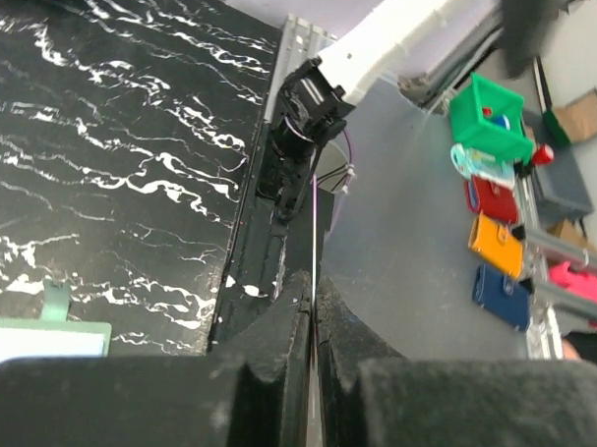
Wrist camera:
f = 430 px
I'd like the distance from the camera to the surface at (230, 4). No need to be exact.
Answer: 72 cm.
Please determine whether the surface at (431, 105) is closer to the camera than the surface at (320, 120). (Y/N)
Answer: N.
Find the distance between the surface at (244, 341) and the surface at (431, 105). No need to be exact.
Answer: 83 cm.
How much more remote from the camera is the surface at (436, 234) than the surface at (19, 269)? No need to be exact.
Answer: 27 cm.
